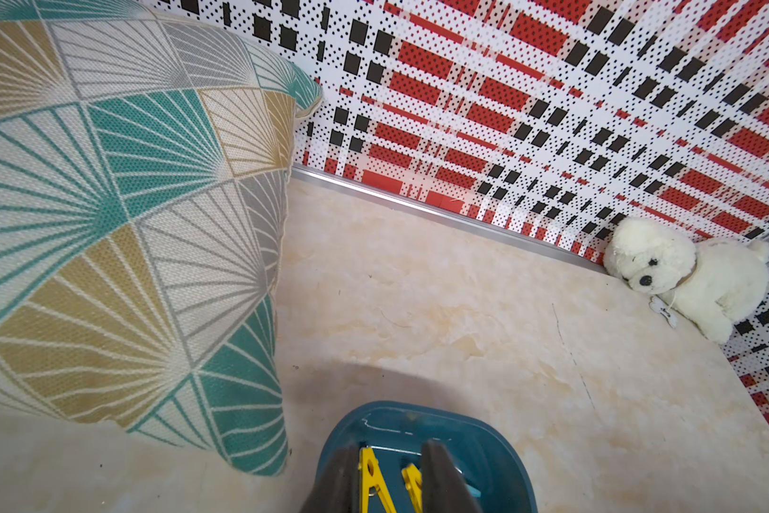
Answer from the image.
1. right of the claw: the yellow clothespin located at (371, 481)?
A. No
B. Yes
A
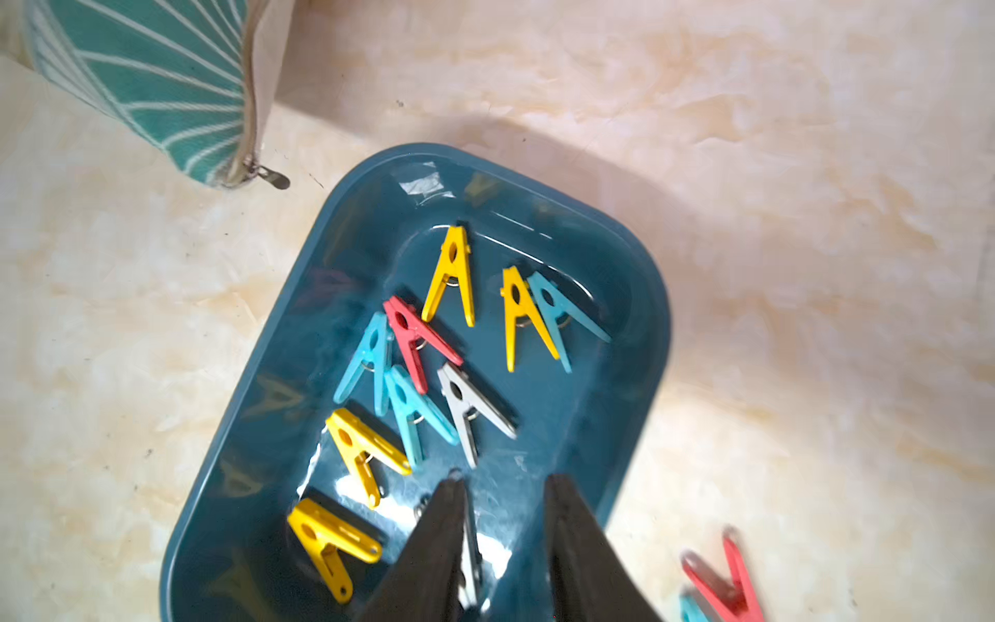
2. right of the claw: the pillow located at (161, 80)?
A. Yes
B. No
B
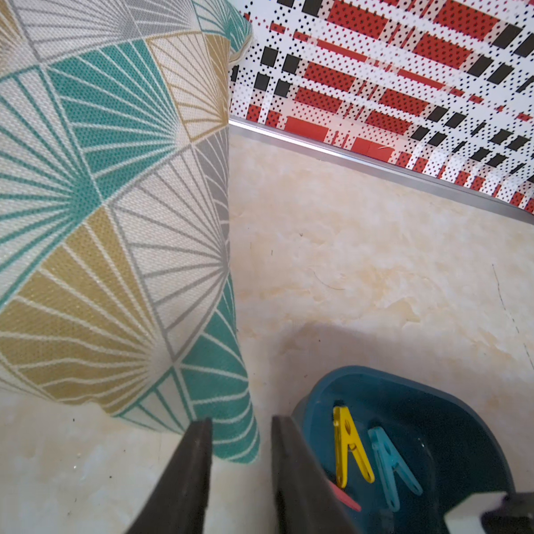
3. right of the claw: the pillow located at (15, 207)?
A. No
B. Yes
A
